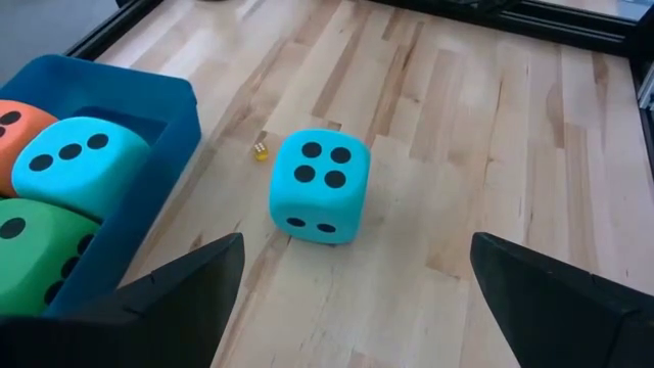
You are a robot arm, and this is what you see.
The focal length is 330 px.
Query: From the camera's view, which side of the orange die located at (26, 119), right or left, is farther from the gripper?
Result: Left.
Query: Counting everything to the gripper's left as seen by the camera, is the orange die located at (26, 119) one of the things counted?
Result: Yes.
